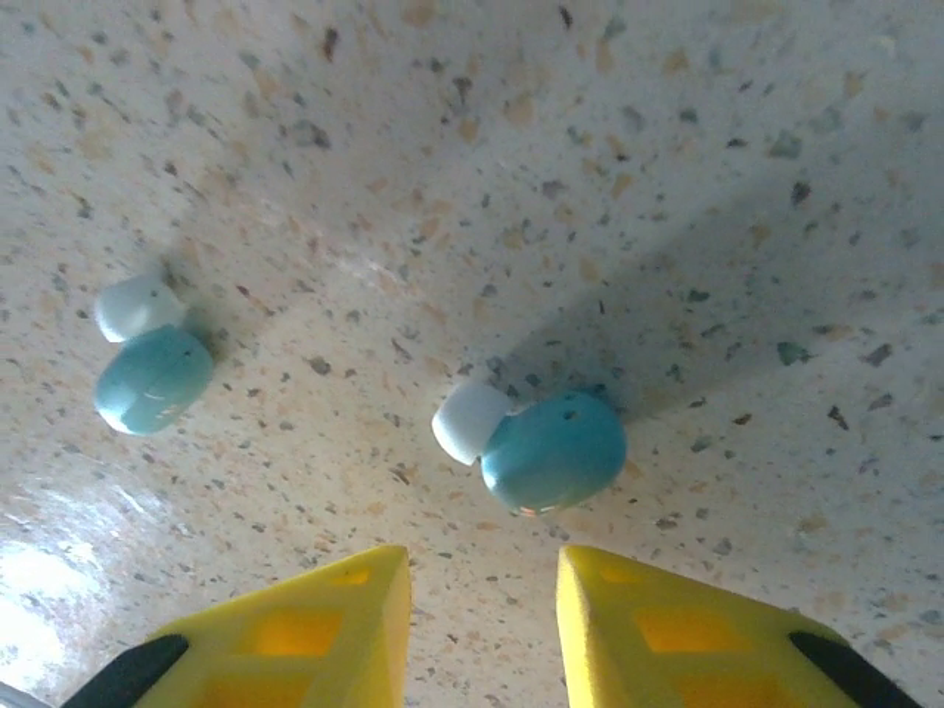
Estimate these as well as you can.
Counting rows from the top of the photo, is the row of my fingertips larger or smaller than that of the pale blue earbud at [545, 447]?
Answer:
Larger.
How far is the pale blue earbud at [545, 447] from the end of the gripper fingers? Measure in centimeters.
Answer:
2.8 centimeters.
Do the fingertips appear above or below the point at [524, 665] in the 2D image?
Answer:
Above.
